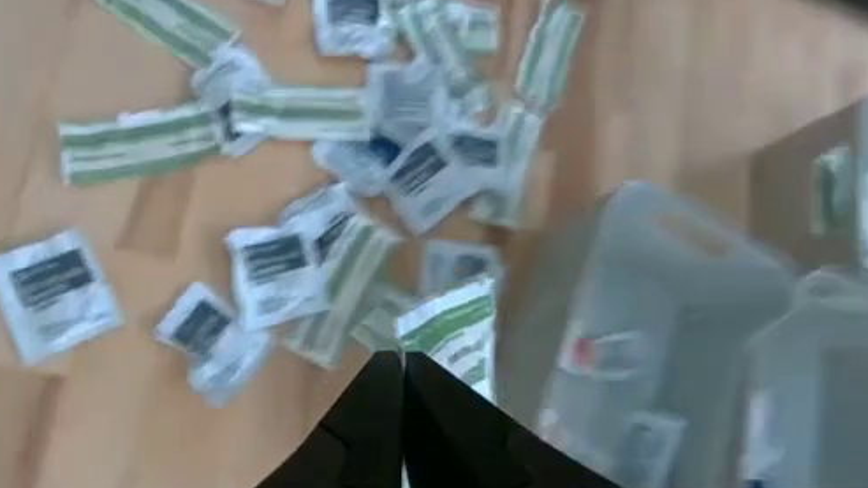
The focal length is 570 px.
After the narrow green-white strip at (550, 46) and the narrow green-and-white paper strip packet at (148, 143) trade places, the narrow green-white strip ends up on which side of where it started in the image, left or right?
A: left B: right
Answer: A
Would you be wrong to say the narrow green-and-white paper strip packet at (148, 143) is in neither the centre nor the right of the picture?
A: yes B: no
Answer: B
